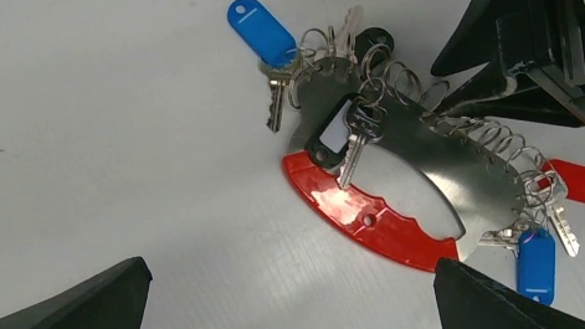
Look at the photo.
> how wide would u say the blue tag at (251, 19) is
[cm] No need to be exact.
2 centimetres
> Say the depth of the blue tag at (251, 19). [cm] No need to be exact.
28 centimetres
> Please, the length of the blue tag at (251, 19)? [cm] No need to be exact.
5 centimetres
